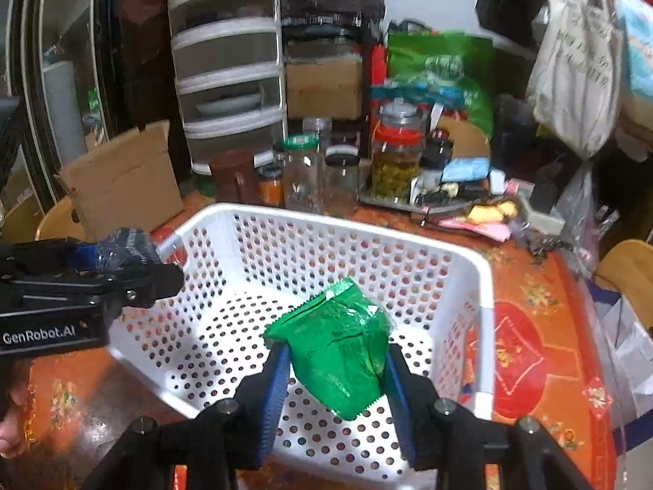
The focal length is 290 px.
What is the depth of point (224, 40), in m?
0.37
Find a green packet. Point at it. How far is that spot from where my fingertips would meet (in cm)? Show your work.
Where the fingertips would meet: at (337, 355), depth ~ 12.9 cm
Green packet: at (339, 345), depth ~ 12.1 cm
Ahead = object depth - fingertip depth = 12.1 - 12.9 = -0.8 cm
Right of the fingertips ~ 0.1 cm
Down from the fingertips ~ -0.6 cm
Straight-line distance = sqrt(ahead**2 + right**2 + down**2) = sqrt((-0.8)**2 + 0.1**2 + (-0.6)**2) = 1.0 cm
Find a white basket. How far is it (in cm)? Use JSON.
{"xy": [433, 253], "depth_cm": 25.7}
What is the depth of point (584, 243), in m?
0.54
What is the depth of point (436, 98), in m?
0.77
